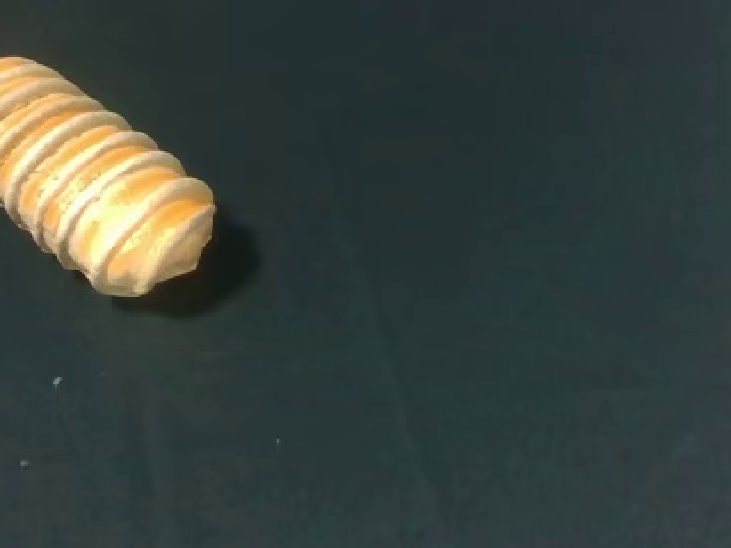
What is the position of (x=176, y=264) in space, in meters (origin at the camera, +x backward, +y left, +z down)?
(-0.440, 0.078, -0.004)

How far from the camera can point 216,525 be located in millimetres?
391

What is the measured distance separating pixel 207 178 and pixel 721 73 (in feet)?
0.90

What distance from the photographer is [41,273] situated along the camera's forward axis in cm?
46.4

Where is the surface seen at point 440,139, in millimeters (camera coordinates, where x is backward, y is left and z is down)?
(-527, -37, -66)

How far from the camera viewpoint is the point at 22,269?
18.31 inches

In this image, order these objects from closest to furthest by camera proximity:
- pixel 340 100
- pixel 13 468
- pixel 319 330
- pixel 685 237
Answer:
1. pixel 13 468
2. pixel 319 330
3. pixel 685 237
4. pixel 340 100

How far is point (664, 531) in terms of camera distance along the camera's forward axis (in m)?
0.40

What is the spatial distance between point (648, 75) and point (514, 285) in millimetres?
165

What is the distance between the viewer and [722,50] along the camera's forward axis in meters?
0.58

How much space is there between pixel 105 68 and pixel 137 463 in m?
0.23

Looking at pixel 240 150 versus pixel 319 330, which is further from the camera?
pixel 240 150

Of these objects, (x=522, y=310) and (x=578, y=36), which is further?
(x=578, y=36)

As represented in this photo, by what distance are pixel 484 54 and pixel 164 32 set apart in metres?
0.17

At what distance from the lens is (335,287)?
465mm

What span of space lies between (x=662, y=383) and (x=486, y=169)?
0.448ft

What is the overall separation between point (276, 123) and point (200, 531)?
0.22 m

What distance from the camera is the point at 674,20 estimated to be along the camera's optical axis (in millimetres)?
593

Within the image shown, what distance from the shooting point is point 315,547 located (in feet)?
1.27

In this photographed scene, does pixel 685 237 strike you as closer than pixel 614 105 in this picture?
Yes

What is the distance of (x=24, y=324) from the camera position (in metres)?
0.45

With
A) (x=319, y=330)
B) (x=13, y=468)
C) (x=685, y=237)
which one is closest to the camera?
(x=13, y=468)

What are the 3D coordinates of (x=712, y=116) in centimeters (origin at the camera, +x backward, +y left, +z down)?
(-54.3, -17.4, -7.9)
